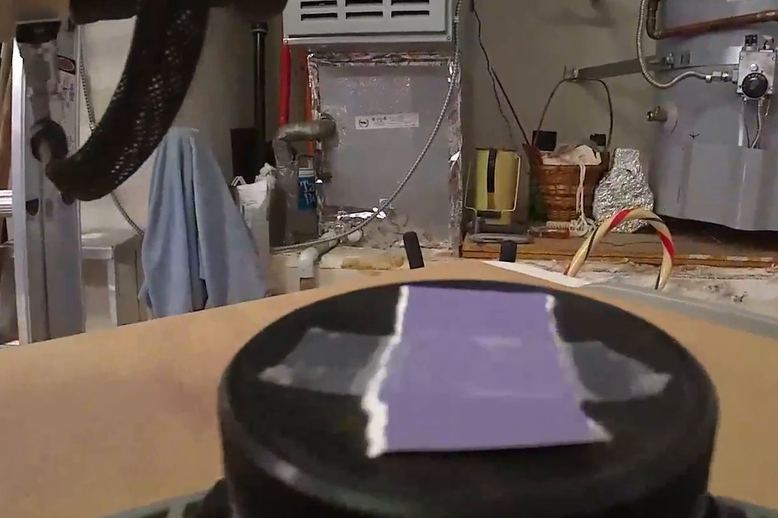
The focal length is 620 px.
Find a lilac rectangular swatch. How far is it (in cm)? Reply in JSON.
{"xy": [473, 372], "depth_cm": 8.9}
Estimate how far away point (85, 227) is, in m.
1.337
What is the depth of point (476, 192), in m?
1.565
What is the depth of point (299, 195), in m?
1.505
